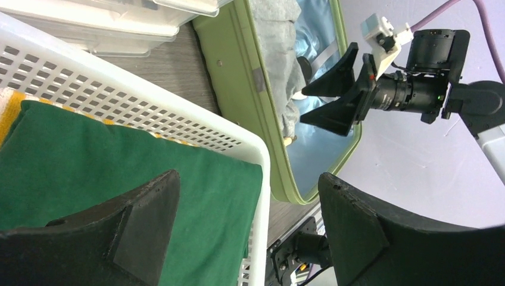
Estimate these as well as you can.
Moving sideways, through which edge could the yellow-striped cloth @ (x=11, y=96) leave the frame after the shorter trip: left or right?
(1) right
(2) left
(2) left
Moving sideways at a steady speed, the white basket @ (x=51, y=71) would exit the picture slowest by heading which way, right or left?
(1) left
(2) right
(2) right
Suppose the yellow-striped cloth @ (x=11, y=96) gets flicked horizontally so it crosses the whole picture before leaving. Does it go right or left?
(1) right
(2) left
(1) right
